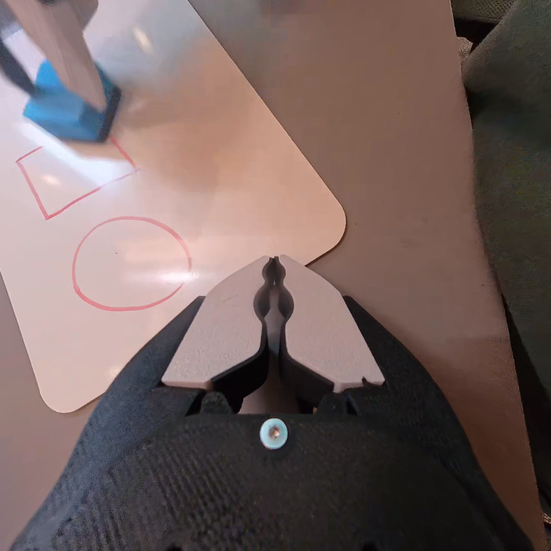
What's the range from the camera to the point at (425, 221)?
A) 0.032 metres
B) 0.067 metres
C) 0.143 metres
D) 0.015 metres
C

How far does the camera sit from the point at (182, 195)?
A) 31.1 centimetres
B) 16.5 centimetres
B

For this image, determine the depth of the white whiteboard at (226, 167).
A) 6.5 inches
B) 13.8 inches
A

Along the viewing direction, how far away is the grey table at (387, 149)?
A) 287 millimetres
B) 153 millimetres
B

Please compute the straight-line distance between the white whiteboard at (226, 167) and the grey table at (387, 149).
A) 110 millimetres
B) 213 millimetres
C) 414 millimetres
A

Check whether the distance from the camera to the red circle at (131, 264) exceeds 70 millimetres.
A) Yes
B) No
A

